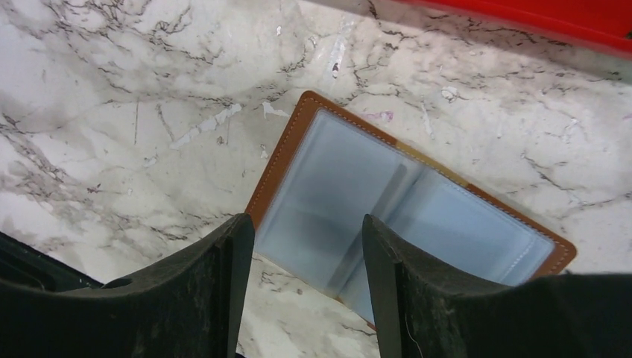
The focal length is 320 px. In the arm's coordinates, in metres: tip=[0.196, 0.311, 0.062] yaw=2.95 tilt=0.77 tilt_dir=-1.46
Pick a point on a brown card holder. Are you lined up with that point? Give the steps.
Brown card holder: at (343, 173)
Where the gripper would land, going straight down: (327, 204)
Offset right in the picture ≈ 0.009 m
Offset up in the picture ≈ 0.018 m
Picture right, in the arm's axes = (cos(yaw), sin(yaw)) = (cos(2.95), sin(2.95)) = (-0.982, 0.190)
Picture up, in the arm's axes = (-sin(yaw), cos(yaw)) = (-0.190, -0.982)
Move = offset right × picture right + offset up × picture up = 0.009 × (-0.982, 0.190) + 0.018 × (-0.190, -0.982) = (-0.012, -0.016) m
Goal = tip + move = (0.196, 0.311) + (-0.012, -0.016) = (0.184, 0.295) m
Distance to move = √((-0.012)² + (-0.016)²) = 0.02000 m
Lined up (within 0.02 m)? 0.02000 ≥ 0.02, so no
